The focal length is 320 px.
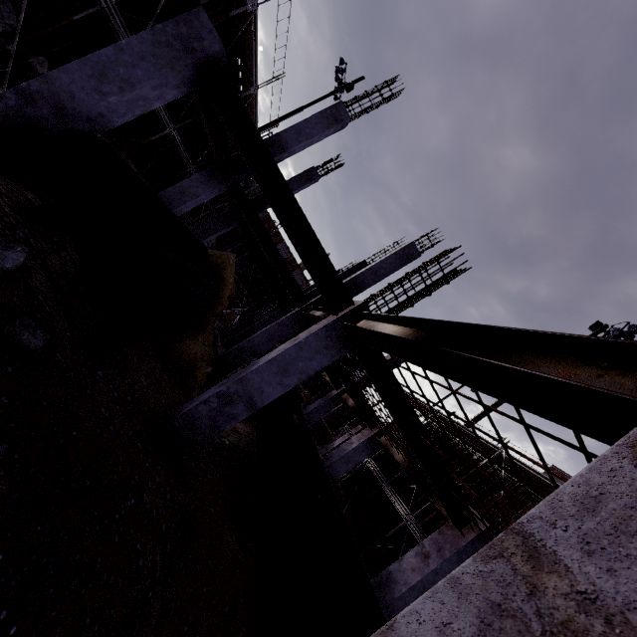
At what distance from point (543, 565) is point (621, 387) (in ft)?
3.71

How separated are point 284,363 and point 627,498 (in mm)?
4582

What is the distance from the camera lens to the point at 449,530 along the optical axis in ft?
21.1

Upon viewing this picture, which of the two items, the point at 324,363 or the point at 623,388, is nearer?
the point at 623,388

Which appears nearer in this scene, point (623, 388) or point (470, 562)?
point (470, 562)

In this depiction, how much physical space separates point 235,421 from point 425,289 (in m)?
4.18

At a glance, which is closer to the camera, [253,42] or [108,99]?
[108,99]

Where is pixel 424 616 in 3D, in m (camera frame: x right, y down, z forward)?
(0.27, 0.77, 0.83)

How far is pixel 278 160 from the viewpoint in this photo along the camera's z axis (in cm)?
1021

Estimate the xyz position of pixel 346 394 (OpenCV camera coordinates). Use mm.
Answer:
(1402, 3763, 15742)

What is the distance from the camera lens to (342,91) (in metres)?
25.7

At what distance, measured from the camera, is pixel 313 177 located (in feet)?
49.3

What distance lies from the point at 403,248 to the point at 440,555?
8.36 metres

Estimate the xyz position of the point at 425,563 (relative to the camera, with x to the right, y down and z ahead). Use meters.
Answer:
(2.05, 4.70, 6.10)

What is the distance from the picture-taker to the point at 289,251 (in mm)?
41875

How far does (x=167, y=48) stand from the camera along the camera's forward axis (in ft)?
15.1

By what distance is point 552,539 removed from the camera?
828 mm

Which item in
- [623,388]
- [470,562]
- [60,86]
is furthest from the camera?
[60,86]

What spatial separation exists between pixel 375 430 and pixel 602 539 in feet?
35.8

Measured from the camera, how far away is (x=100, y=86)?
448 centimetres

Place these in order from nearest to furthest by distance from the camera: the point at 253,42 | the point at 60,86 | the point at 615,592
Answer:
the point at 615,592
the point at 60,86
the point at 253,42

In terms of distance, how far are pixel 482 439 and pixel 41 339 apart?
13.6 meters

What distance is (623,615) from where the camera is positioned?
65cm
